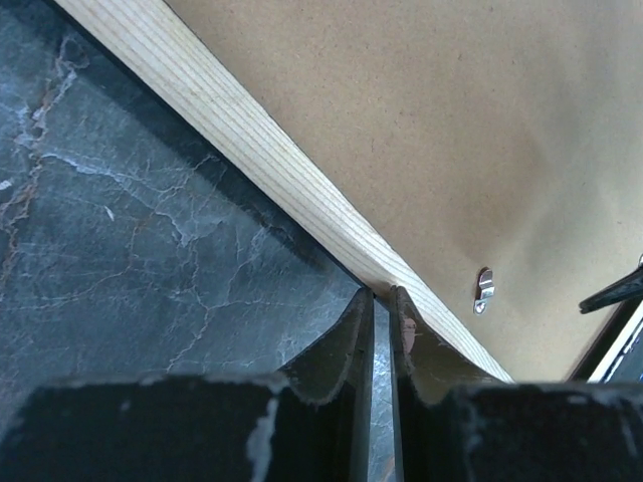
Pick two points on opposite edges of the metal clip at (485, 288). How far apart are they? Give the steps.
True size ≈ 2.2 cm
Opposite edges: (481, 313), (489, 268)
Size in the image = √((489 − 481)² + (313 − 268)²) = 46 px
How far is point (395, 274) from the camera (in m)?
0.15
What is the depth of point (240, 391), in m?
0.03
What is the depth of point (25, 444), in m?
0.03
